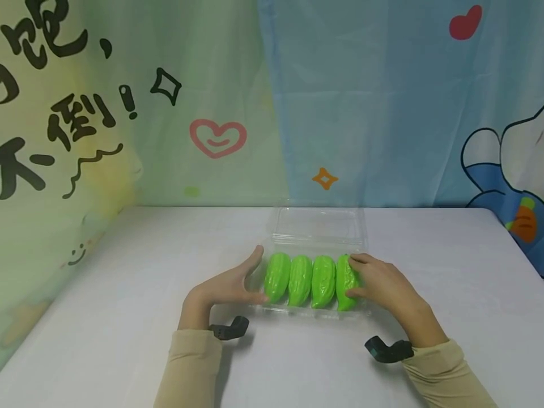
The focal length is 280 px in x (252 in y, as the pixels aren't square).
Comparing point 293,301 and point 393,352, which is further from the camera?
point 293,301

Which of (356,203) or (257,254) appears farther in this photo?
(356,203)

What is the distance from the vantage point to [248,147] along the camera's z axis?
2.147 ft

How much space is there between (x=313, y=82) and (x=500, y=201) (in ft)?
1.68

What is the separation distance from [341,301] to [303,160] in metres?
0.35

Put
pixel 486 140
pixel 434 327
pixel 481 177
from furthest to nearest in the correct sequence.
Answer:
pixel 481 177, pixel 486 140, pixel 434 327

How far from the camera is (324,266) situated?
0.55m

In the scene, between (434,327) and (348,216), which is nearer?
(434,327)

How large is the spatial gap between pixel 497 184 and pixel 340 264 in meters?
0.41

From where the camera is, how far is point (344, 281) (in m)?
0.52

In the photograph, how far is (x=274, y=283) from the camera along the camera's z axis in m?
0.53

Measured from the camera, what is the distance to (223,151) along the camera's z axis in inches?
26.20

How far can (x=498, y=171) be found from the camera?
578 millimetres

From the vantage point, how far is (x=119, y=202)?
30.14 inches

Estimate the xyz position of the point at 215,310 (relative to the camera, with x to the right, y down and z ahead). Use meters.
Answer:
(-0.114, 0.239, 0.571)

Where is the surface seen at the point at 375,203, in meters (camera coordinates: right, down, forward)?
(0.268, -0.001, 0.713)

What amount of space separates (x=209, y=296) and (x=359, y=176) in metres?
0.44

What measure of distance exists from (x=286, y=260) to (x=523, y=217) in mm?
587

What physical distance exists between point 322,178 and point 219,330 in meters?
0.43

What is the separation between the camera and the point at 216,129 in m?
0.61

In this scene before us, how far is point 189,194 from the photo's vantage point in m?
0.79

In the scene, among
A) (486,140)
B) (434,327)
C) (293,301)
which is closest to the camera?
(434,327)

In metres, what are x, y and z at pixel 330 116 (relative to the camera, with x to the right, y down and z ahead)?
(0.119, -0.198, 0.562)
